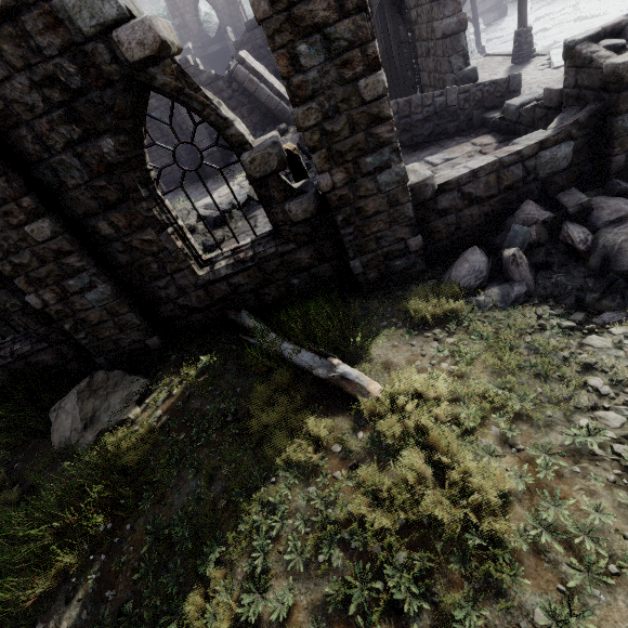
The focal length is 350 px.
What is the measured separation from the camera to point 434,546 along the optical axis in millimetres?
3182

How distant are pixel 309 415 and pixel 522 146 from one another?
5643mm

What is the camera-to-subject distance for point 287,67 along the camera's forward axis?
4445 millimetres

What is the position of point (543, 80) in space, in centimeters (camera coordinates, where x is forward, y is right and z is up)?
(1264, 863, 881)

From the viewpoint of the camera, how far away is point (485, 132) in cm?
938

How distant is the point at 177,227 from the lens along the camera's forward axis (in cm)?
613

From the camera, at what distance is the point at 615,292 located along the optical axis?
4823mm

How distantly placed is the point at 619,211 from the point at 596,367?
263 centimetres

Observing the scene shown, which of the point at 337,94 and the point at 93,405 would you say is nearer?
the point at 337,94

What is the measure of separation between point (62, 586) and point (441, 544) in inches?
177

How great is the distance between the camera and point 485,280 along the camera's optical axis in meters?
5.74

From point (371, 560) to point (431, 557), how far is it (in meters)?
0.55

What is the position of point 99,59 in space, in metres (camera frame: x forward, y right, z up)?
(4.42, -2.80, 3.33)

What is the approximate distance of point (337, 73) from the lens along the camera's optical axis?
4544 mm

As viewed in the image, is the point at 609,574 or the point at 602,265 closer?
the point at 609,574

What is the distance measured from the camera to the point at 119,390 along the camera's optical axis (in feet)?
20.7

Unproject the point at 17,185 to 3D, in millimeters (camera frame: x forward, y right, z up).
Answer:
(4928, -4236, 1845)

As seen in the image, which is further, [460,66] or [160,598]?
[460,66]

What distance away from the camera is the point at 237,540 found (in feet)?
12.6

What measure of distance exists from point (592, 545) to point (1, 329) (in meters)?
15.1

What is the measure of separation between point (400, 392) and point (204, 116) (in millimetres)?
4893

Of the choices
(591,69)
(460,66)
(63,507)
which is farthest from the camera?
(460,66)

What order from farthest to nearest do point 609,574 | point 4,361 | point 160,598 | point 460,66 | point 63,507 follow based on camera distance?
point 460,66 → point 4,361 → point 63,507 → point 160,598 → point 609,574
